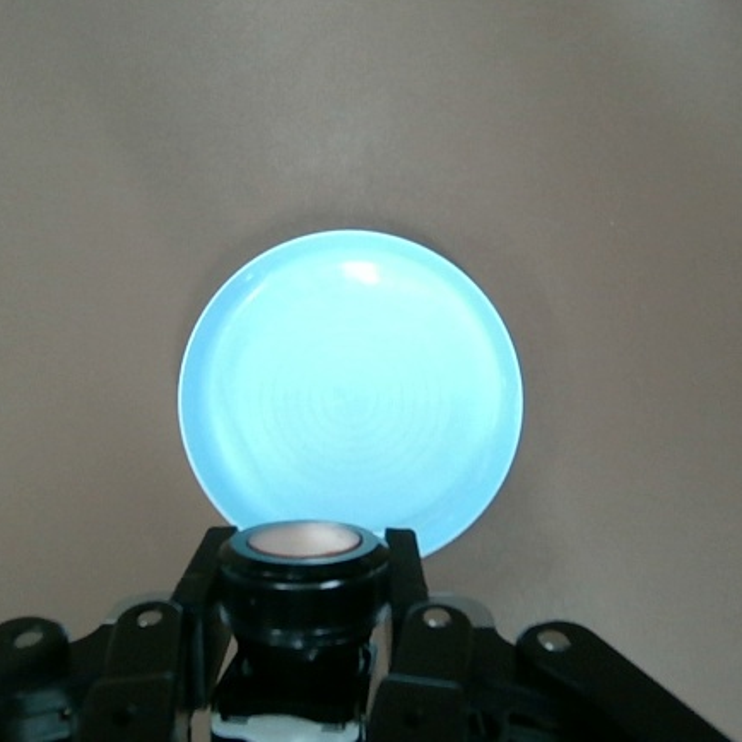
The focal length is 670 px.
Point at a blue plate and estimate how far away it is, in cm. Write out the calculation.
Pixel: (351, 390)
Endpoints: (184, 361), (522, 411)
Size in pixels = sqrt((522 - 184)^2 + (411 - 361)^2) = 342 px
True size: about 18.5 cm
Depth = focal length * true size / size in pixels = 670 * 18.5 / 342 = 36.2 cm
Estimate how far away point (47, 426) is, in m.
0.38
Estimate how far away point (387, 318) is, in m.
0.37
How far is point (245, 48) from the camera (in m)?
0.37
